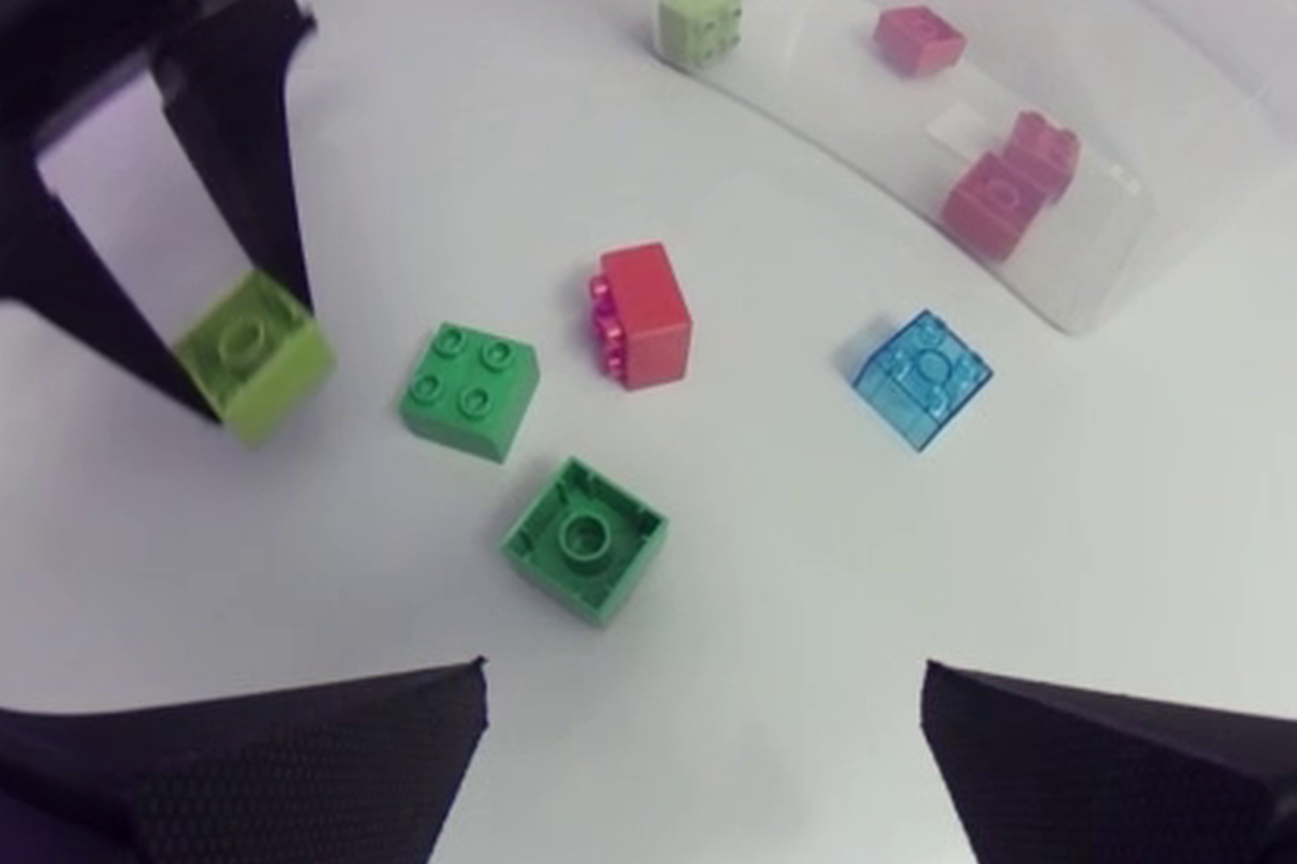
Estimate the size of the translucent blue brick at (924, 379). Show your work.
Physical span ≈ 3.0 cm
Endpoints: (888, 343), (957, 412)
Span in the image = √((957 - 888)² + (412 - 343)²) = 98 px
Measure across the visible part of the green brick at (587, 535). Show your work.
Physical span ≈ 3.3 cm
Endpoints: (550, 591), (618, 489)
Span in the image = √((618 - 550)² + (591 - 489)²) = 123 px
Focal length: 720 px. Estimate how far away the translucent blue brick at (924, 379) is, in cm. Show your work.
Distance from the camera = focal length · physical span / span in the image = 720 · 3.0 / 98 = 22.0 cm
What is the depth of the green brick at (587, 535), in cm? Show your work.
Distance from the camera = focal length · physical span / span in the image = 720 · 3.3 / 123 = 19.3 cm
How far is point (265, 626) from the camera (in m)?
0.183
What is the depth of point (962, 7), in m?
0.168
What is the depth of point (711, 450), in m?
0.217
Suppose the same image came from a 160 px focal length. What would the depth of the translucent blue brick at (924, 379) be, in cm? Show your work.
Distance from the camera = focal length · physical span / span in the image = 160 · 3.0 / 98 = 4.9 cm
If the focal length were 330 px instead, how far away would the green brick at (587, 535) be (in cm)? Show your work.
Distance from the camera = focal length · physical span / span in the image = 330 · 3.3 / 123 = 8.9 cm
